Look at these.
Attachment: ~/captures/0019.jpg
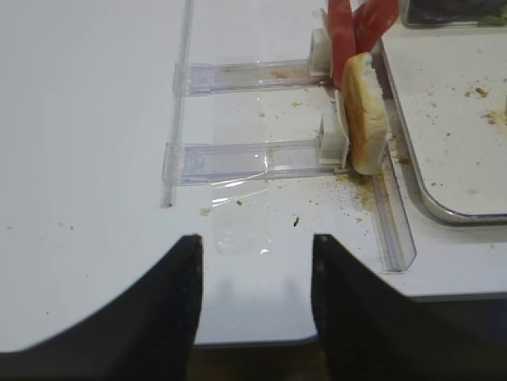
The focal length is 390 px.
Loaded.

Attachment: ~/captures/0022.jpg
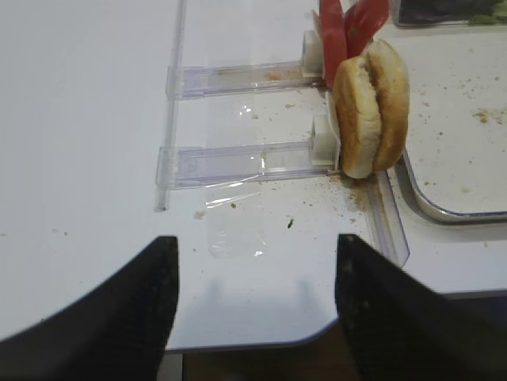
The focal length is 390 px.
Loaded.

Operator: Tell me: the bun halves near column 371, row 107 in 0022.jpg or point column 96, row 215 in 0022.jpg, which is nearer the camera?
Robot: The bun halves near column 371, row 107 in 0022.jpg.
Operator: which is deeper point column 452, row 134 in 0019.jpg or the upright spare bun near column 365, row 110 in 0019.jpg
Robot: Point column 452, row 134 in 0019.jpg.
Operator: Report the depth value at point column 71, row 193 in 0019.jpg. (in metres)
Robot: 0.325 meters.
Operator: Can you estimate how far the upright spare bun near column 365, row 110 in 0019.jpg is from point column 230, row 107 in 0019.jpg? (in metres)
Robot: 0.150 meters.
